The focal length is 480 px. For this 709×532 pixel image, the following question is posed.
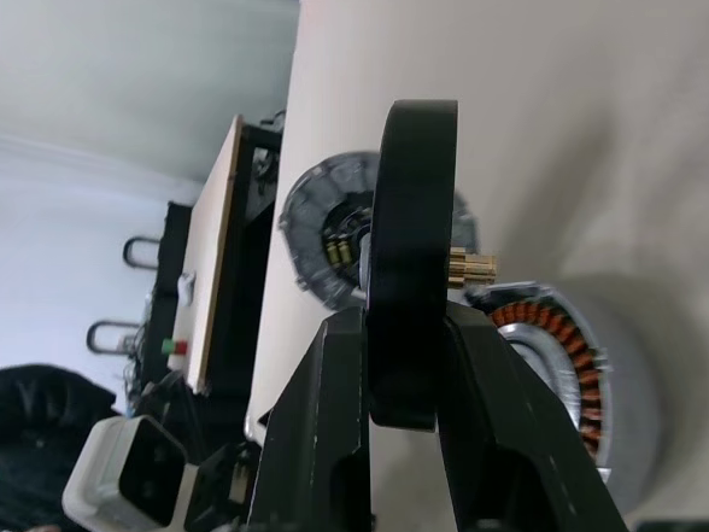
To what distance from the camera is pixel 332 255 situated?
22.8 cm

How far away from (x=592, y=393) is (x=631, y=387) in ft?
0.037

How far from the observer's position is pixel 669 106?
0.173 m

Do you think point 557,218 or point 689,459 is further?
point 557,218

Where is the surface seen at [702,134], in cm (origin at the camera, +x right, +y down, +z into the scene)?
(11.6, -4.4, 16.1)

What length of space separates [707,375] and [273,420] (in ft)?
0.479

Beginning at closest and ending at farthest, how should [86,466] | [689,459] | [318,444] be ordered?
[318,444]
[689,459]
[86,466]

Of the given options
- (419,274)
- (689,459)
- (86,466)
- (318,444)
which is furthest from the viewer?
(86,466)

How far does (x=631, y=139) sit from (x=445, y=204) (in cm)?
13.6

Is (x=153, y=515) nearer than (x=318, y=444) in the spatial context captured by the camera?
No

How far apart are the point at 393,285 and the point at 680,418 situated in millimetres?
126

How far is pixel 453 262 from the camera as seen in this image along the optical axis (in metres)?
0.104

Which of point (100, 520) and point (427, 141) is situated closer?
point (427, 141)

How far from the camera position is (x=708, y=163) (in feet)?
0.519

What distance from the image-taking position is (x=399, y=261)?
8.7 cm

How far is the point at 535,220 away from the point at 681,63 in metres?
0.079

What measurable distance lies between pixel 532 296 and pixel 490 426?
13.6 cm

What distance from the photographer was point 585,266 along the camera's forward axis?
0.195 meters

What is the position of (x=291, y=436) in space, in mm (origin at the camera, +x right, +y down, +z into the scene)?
(-8, 23, 64)

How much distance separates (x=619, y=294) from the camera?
18.0 cm

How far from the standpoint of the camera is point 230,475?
235 mm

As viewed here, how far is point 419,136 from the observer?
0.094 meters

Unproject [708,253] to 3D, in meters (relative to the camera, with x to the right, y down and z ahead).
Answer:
(0.113, -0.004, 0.155)
